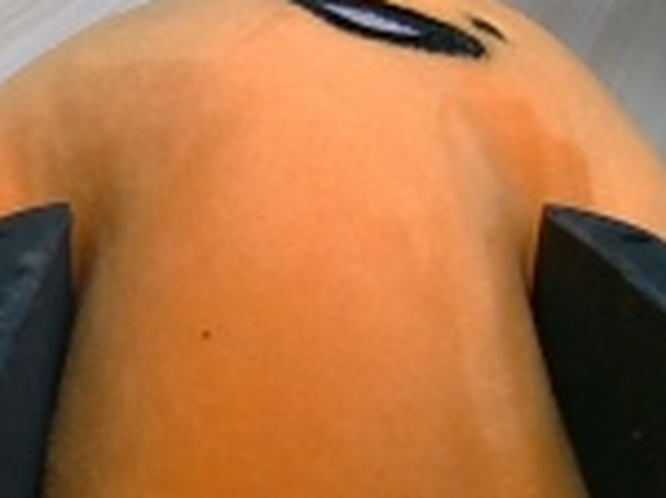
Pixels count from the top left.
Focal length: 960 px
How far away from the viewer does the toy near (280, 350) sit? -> about 8.5 centimeters
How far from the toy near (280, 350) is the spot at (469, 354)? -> about 1.8 centimeters
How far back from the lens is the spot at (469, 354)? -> about 9.0 centimeters
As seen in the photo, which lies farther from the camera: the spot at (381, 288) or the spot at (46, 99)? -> the spot at (46, 99)
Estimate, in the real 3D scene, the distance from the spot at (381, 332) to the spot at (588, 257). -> about 2.3 centimeters
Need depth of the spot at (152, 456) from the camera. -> about 8.2 centimeters
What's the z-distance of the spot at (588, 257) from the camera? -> about 9.5 centimeters
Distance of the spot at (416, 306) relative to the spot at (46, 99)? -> about 5.1 centimeters
